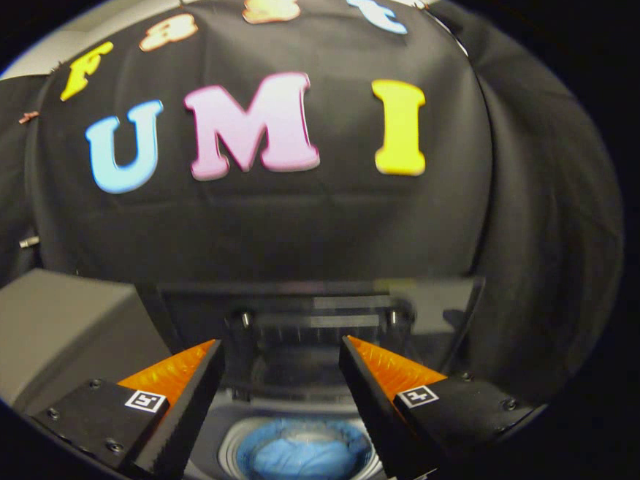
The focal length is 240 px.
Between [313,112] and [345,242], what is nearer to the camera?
[313,112]

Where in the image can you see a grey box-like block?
[50,332]

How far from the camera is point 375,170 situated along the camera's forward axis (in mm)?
623

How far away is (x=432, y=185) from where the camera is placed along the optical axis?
25.53 inches

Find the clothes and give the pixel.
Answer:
(302,464)

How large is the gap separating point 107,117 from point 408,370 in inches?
38.64

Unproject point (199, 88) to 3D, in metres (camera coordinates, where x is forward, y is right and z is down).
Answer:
(0.493, -0.324, -0.517)

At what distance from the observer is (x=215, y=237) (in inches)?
25.82

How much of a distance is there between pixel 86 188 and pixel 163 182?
345 millimetres

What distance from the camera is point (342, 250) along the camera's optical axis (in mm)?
700

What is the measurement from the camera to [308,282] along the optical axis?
0.73 metres

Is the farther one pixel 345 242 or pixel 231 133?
pixel 345 242

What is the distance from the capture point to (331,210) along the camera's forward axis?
654 millimetres

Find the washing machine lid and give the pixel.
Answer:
(320, 315)

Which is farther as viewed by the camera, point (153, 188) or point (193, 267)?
point (193, 267)

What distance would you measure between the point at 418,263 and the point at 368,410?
0.72 m

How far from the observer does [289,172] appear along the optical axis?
608 mm

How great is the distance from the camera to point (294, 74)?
49.9 cm

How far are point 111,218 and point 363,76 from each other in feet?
3.08

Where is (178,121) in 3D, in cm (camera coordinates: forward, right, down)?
(52.6, -39.1, -40.5)
